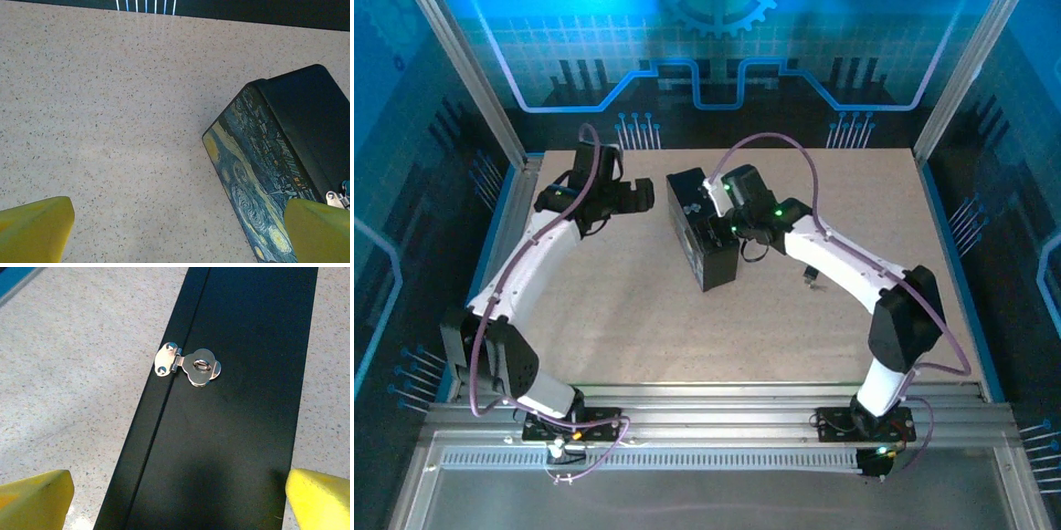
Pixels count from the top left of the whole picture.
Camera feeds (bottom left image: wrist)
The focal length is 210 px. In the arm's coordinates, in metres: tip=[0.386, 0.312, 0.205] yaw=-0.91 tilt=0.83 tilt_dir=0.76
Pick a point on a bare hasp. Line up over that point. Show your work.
Bare hasp: pixel (191, 365)
Spot straight below the gripper: (182, 480)
Offset right in the picture: about 0.007 m
Offset up in the picture: about 0.061 m
Picture right, in the arm's axes = (cos(yaw), sin(yaw)) = (cos(-0.91), sin(-0.91)) = (0.614, -0.790)
Picture up, in the arm's axes = (-sin(yaw), cos(yaw)) = (0.790, 0.614)
Move = offset right * picture right + offset up * picture up = 0.007 * (0.614, -0.790) + 0.061 * (0.790, 0.614) = (0.052, 0.032) m
Target = tip + move = (0.386, 0.312) + (0.052, 0.032) = (0.438, 0.344) m
Distance to move = sqrt(0.052^2 + 0.032^2) = 0.061 m
Lined up before moving (within 0.02 m)? 0.061 >= 0.02, so no
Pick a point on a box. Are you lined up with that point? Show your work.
Box: pixel (241, 349)
Spot straight below the gripper: (182, 480)
Offset right in the picture: about 0.037 m
Offset up in the picture: about 0.072 m
Picture right, in the arm's axes = (cos(yaw), sin(yaw)) = (cos(-0.91), sin(-0.91)) = (0.614, -0.790)
Picture up, in the arm's axes = (-sin(yaw), cos(yaw)) = (0.790, 0.614)
Move = offset right * picture right + offset up * picture up = 0.037 * (0.614, -0.790) + 0.072 * (0.790, 0.614) = (0.080, 0.015) m
Target = tip + move = (0.386, 0.312) + (0.080, 0.015) = (0.466, 0.327) m
Distance to move = sqrt(0.080^2 + 0.015^2) = 0.081 m
Lined up (within 0.02 m)? 0.081 >= 0.02, so no
